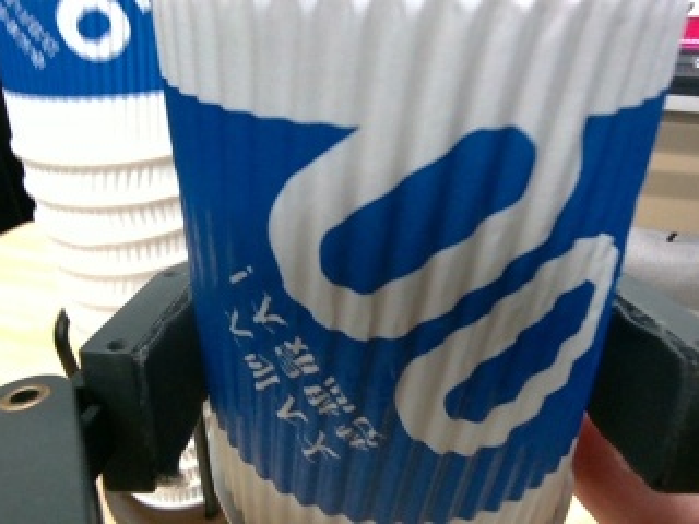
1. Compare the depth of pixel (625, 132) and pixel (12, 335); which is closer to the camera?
pixel (625, 132)
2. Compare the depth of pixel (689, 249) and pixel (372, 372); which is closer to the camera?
pixel (372, 372)
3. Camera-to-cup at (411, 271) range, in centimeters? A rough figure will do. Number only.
5
